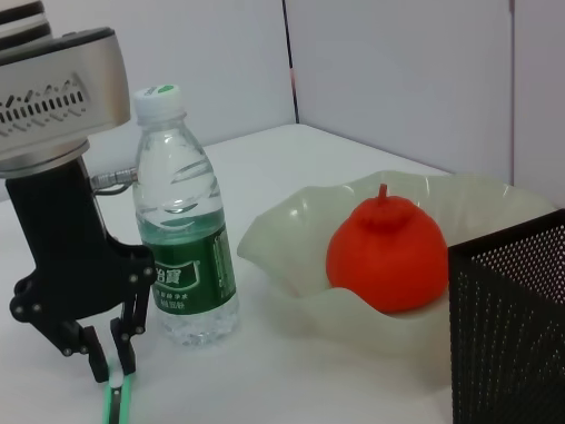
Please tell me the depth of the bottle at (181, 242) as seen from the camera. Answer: 441 millimeters
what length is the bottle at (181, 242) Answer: 179 millimeters
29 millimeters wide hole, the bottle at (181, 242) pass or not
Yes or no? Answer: no
